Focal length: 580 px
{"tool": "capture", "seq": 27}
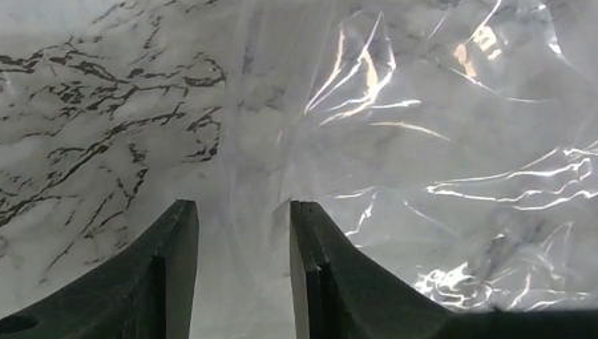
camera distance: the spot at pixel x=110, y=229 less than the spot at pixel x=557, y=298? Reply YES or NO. YES
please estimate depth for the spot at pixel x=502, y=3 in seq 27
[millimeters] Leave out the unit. 200
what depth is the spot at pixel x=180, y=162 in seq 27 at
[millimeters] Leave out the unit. 166
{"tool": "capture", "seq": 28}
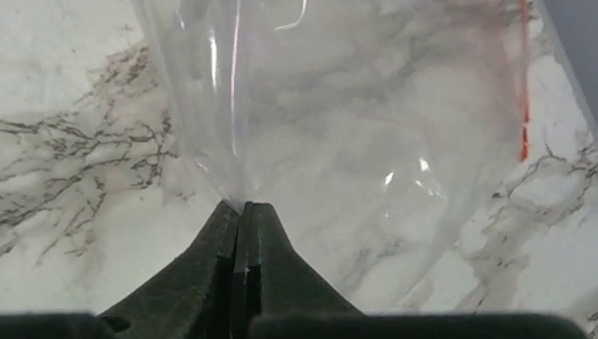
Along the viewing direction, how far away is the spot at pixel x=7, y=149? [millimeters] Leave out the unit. 243
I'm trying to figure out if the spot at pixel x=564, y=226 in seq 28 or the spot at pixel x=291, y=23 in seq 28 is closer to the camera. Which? spot at pixel x=291, y=23 in seq 28
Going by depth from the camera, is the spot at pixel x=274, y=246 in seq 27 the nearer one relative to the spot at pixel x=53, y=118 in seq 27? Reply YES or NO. NO
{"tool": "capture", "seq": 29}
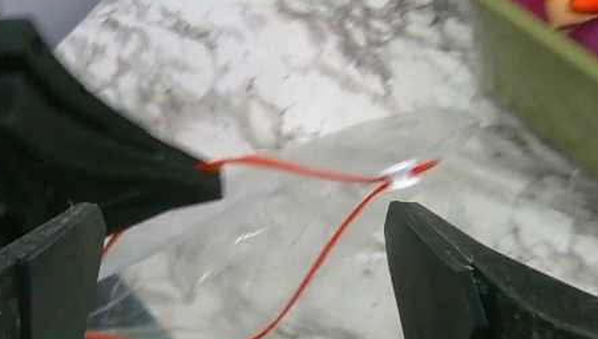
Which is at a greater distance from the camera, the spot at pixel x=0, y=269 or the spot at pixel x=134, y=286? spot at pixel x=134, y=286
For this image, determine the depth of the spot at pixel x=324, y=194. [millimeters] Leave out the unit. 497
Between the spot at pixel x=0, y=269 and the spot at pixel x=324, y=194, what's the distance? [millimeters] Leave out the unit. 407
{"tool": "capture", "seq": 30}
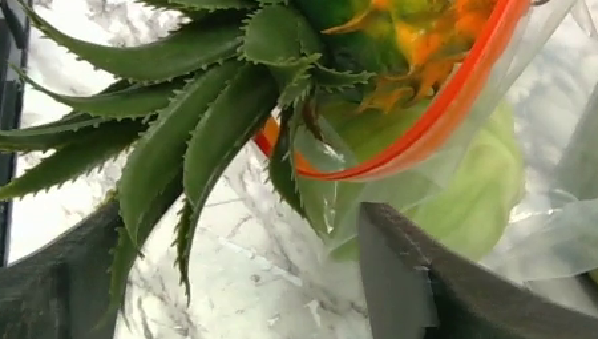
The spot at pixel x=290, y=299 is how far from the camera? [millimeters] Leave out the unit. 351
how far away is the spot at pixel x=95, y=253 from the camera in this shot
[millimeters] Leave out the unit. 118
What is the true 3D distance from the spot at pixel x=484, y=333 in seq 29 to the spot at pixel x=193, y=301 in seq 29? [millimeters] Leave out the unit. 429
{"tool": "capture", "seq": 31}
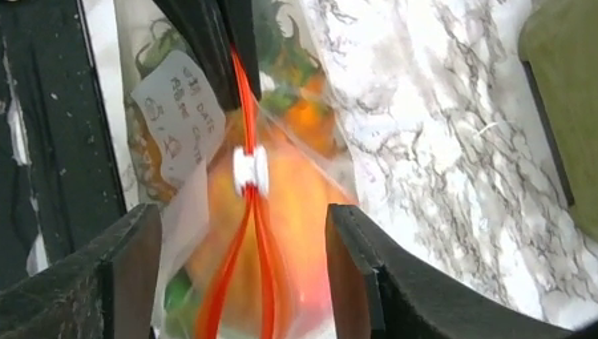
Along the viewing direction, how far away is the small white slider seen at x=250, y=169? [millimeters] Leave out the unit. 170
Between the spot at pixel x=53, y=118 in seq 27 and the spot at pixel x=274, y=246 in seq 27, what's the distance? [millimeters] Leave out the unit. 77
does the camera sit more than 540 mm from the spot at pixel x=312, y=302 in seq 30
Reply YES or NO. NO
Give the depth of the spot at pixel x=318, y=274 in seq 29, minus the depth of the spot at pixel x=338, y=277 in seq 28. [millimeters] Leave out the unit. 164
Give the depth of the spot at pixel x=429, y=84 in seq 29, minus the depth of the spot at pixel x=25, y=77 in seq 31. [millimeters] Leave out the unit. 73
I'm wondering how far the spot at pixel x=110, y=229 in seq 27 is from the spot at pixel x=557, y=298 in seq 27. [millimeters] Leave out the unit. 186
